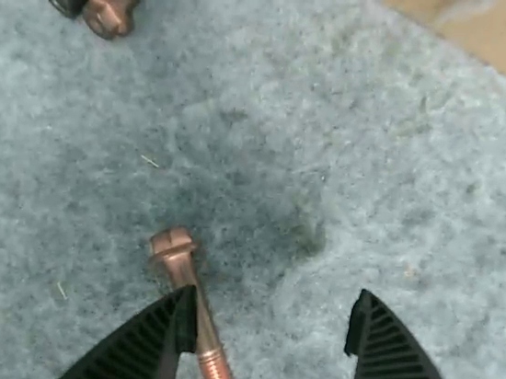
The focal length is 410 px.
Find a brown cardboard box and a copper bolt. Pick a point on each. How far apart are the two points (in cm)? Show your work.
Brown cardboard box: at (478, 25), depth ≈ 16.5 cm
Copper bolt: at (109, 17), depth ≈ 16.1 cm
Offset in the image plane ≈ 14.6 cm
Depth offset = 16.5 - 16.1 = 0.4 cm
Total distance = √(offset in the image plane² + depth offset²) = √(14.6² + 0.4²) = 14.6 cm
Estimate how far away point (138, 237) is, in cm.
15.9
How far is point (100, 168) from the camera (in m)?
0.162
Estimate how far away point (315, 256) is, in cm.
16.1
